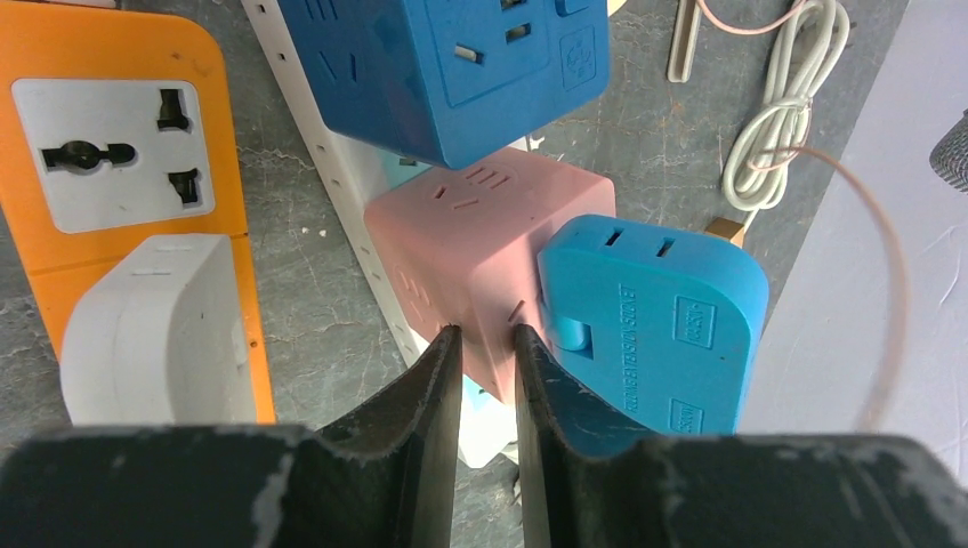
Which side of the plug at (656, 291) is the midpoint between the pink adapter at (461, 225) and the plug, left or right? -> left
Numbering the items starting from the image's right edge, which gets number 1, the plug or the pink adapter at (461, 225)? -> the plug
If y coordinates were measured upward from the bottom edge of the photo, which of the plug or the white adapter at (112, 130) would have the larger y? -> the white adapter
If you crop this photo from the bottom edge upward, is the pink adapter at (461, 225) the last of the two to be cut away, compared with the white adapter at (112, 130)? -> no
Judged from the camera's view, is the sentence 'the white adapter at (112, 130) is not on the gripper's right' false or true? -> true
